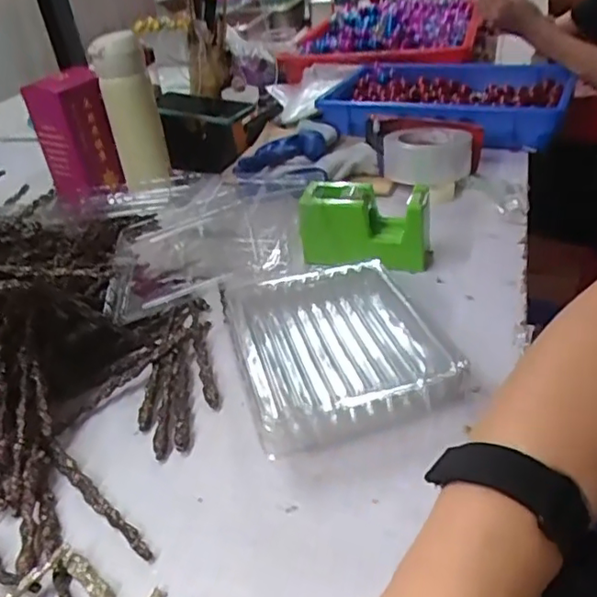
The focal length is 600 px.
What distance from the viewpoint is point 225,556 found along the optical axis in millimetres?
376

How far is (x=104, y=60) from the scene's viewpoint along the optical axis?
698mm

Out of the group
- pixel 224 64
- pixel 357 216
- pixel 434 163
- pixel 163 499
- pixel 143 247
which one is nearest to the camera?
pixel 163 499

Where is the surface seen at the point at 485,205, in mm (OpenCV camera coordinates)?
(220, -110, 711)

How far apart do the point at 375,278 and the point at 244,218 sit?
19.2cm

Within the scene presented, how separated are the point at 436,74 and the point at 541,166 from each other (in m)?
0.37

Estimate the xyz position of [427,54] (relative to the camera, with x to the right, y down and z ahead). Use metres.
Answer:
(0.209, -0.396, 0.980)

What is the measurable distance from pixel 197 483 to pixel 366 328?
18.2 centimetres

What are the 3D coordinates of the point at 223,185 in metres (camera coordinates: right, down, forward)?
(-0.100, -0.152, 0.807)

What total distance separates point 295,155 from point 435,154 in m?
0.18

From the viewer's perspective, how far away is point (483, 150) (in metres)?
0.84

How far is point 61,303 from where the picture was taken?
48.9cm

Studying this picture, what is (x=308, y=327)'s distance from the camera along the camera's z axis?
50.6cm

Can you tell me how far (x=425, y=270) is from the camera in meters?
0.63

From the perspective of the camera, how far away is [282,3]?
5.334 feet

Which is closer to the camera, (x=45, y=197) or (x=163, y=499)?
(x=163, y=499)

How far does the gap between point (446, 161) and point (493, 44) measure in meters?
0.43

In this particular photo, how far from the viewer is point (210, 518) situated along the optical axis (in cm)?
40.0

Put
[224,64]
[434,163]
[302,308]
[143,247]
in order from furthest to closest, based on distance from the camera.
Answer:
[224,64] → [434,163] → [143,247] → [302,308]

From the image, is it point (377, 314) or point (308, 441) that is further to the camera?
point (377, 314)

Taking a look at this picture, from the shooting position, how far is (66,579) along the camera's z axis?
14.52 inches

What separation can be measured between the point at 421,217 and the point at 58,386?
364 mm

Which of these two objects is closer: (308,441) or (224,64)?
(308,441)
